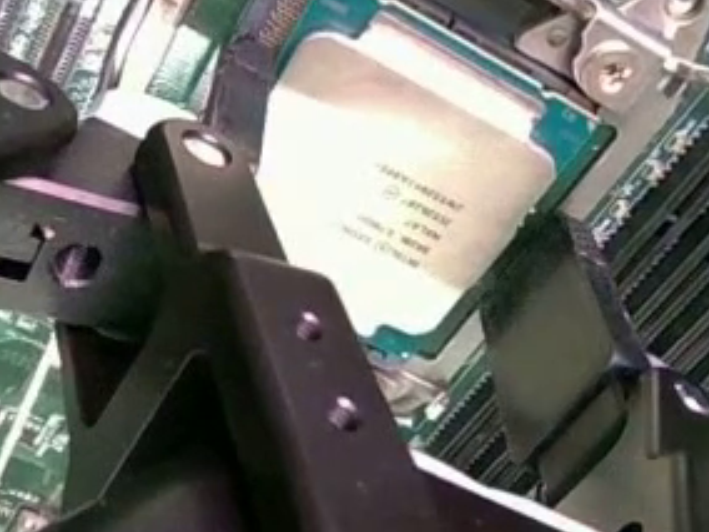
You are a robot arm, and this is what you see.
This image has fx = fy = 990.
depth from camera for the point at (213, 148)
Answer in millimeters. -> The camera is 113 mm from the point at (213, 148).
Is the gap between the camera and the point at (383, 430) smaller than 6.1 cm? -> No
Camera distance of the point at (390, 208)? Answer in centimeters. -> Maybe 15 cm.
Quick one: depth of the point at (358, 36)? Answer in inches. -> 5 in, roughly.
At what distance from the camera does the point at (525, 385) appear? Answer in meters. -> Looks like 0.14 m.
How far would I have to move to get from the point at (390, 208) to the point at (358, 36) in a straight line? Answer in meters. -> Best guess: 0.03 m.
